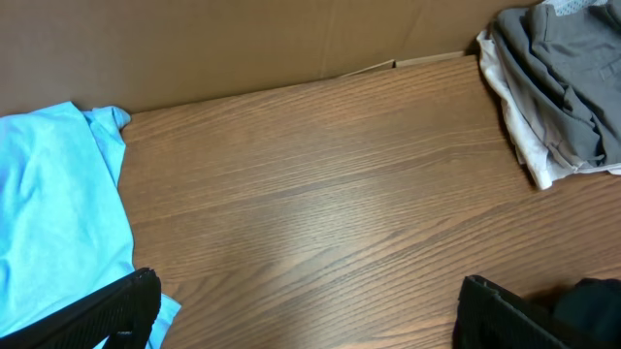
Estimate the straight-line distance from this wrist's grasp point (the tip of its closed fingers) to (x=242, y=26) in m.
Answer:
0.353

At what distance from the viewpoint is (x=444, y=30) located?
0.499 metres

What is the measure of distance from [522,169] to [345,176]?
277mm

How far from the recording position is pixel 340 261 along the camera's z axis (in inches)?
16.68

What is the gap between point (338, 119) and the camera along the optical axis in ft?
1.596

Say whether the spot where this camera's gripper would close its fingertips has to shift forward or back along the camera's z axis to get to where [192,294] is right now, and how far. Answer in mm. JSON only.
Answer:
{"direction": "forward", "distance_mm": 303}

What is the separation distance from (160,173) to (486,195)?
47.5cm

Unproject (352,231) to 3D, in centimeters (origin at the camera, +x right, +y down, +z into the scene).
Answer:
(5.6, 7.7, 43.7)

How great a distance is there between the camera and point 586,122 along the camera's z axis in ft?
1.352

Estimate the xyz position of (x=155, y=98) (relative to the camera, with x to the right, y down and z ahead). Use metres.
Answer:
(-0.224, -0.110, 0.448)

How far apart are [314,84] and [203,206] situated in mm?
252

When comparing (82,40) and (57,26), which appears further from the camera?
(82,40)

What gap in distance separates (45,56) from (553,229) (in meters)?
0.684

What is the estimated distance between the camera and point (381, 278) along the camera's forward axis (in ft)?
1.380

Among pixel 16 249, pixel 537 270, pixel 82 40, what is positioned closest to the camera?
pixel 82 40

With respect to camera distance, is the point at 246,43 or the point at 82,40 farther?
the point at 246,43

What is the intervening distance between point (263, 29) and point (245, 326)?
1.205 ft

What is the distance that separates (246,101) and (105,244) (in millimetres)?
274

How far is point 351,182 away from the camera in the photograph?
45.8 centimetres

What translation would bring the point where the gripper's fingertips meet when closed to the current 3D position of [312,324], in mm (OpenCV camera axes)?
(2, 155, 303)

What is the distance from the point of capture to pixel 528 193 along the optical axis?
1.548 ft

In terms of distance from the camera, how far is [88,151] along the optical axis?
412 millimetres

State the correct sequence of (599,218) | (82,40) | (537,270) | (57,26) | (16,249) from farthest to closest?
1. (599,218)
2. (537,270)
3. (16,249)
4. (82,40)
5. (57,26)

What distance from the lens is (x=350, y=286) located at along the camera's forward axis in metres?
0.415

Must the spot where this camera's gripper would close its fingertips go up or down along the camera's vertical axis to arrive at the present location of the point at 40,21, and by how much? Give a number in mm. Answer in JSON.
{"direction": "up", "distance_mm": 179}

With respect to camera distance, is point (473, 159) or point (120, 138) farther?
point (473, 159)

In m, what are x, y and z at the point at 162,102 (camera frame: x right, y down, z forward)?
(-0.219, -0.107, 0.459)
